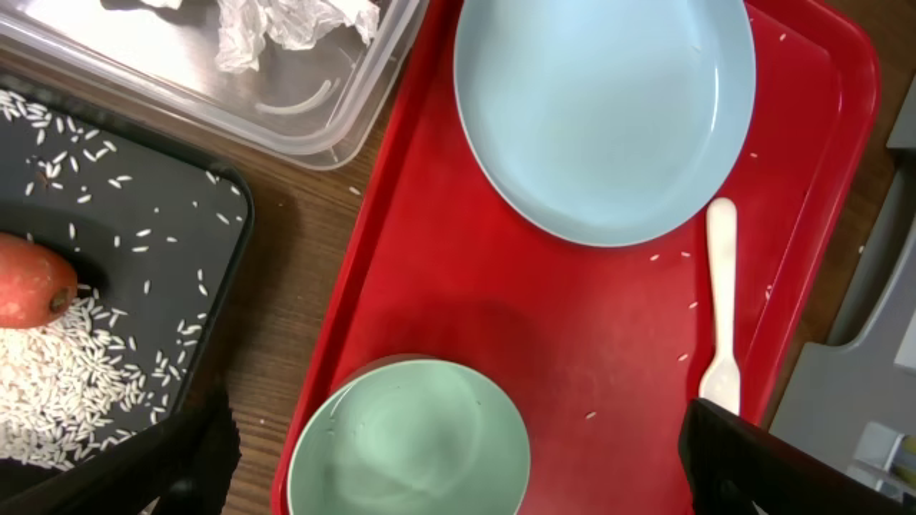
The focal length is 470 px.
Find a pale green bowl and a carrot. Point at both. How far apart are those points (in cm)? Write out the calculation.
Pale green bowl: pixel (408, 444), depth ≈ 27.2 cm
Carrot: pixel (29, 279), depth ≈ 19.5 cm
Difference across the image ≈ 18.2 cm
Depth difference = 27.2 − 19.5 = 7.7 cm
Straight-line distance = √(difference across the image² + depth difference²) = √(18.2² + 7.7²) = 19.8 cm
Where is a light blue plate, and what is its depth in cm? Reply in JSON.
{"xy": [608, 116], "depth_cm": 27.6}
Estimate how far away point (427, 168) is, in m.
0.256
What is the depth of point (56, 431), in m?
0.226
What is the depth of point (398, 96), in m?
0.236
